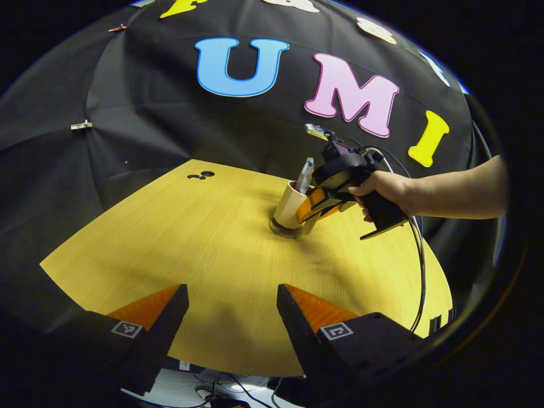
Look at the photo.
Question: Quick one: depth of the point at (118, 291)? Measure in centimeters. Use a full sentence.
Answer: The distance between the lens and the point at (118, 291) is 17.3 cm.

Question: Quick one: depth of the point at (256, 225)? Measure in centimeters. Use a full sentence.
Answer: The distance between the lens and the point at (256, 225) is 44.7 cm.

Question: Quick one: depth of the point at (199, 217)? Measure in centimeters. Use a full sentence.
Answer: The distance between the lens and the point at (199, 217) is 41.1 cm.

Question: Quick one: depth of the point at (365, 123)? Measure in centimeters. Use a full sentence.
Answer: The distance between the lens and the point at (365, 123) is 56.8 cm.

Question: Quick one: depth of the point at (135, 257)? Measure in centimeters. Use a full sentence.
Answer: The distance between the lens and the point at (135, 257) is 24.5 cm.

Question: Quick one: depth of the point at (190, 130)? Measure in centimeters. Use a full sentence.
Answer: The distance between the lens and the point at (190, 130) is 62.7 cm.

